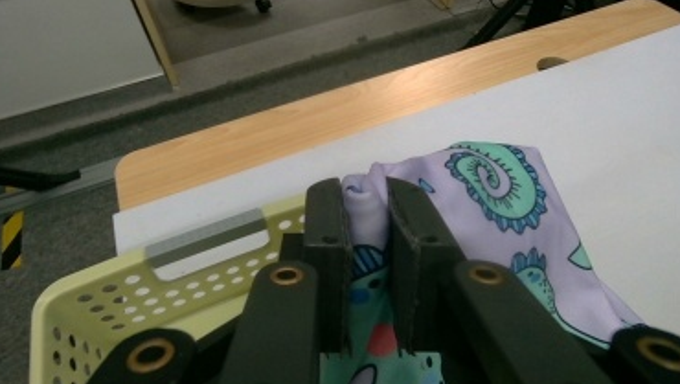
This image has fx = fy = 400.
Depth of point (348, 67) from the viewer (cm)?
146.2
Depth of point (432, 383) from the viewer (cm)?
9.7
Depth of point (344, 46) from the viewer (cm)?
151.6
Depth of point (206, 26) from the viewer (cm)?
160.3
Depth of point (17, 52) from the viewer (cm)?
106.8
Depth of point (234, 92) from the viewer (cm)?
138.1
